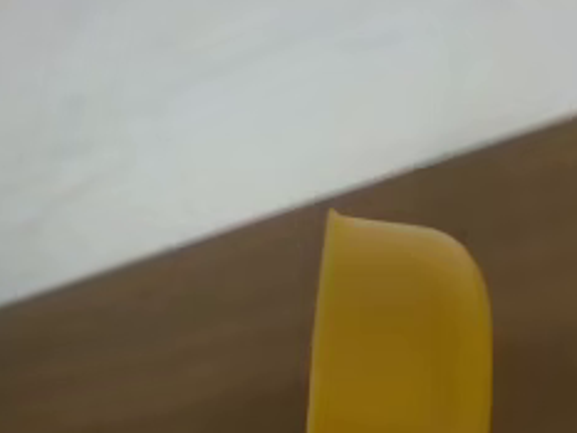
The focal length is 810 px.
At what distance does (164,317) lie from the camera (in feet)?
1.962

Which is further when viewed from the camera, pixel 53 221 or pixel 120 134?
pixel 53 221

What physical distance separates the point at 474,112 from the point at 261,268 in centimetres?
18.1

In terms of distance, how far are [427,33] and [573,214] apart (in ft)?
0.427

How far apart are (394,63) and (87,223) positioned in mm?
286

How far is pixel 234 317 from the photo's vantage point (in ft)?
1.815

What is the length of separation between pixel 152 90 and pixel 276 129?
0.082 metres

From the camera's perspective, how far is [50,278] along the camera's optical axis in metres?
0.704

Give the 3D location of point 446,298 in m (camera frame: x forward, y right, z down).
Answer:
(0.111, 0.022, 0.011)

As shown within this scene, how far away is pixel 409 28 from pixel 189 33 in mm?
128

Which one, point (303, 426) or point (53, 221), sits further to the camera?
point (53, 221)

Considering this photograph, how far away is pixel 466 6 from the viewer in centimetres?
44.5

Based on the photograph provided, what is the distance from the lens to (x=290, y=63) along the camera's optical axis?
1.613ft

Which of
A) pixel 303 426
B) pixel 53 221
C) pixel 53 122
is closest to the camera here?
pixel 303 426

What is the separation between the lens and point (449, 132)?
20.22 inches

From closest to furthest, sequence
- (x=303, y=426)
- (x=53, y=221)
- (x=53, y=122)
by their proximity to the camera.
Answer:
(x=303, y=426) < (x=53, y=122) < (x=53, y=221)

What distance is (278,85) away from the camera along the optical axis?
50.4 cm

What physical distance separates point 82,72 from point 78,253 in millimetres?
196

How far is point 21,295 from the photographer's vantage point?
2.403 ft

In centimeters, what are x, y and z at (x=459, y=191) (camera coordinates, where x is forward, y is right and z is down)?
(50.5, 10.8, -1.5)

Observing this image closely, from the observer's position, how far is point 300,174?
0.560 metres

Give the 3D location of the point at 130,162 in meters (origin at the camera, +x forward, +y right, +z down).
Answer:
(0.576, -0.110, -0.037)
